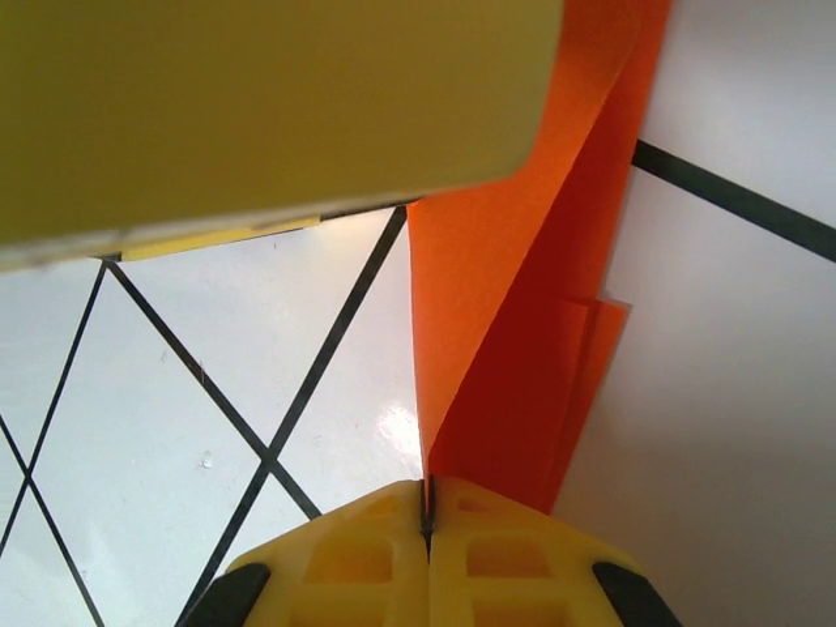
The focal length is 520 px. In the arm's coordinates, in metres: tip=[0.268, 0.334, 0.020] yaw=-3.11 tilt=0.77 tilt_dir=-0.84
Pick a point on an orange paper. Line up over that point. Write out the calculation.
Orange paper: at (510, 254)
Where the gripper would land: (455, 497)
Gap right in the picture ≈ 0.016 m
Gap up in the picture ≈ 0.046 m
Picture right, in the arm's axes = (cos(yaw), sin(yaw)) = (cos(-3.11), sin(-3.11)) = (-1.000, -0.032)
Picture up, in the arm's axes = (-sin(yaw), cos(yaw)) = (0.032, -1.000)
Move = gap right × picture right + gap up × picture up = 0.016 × (-1.000, -0.032) + 0.046 × (0.032, -1.000) = (-0.015, -0.047) m
Goal = tip + move = (0.268, 0.334) + (-0.015, -0.047) = (0.253, 0.287) m
Length of the move = √((-0.015)² + (-0.047)²) = 0.049 m
Lined up to begin with (within 0.02 m)? 0.049 ≥ 0.02, so no
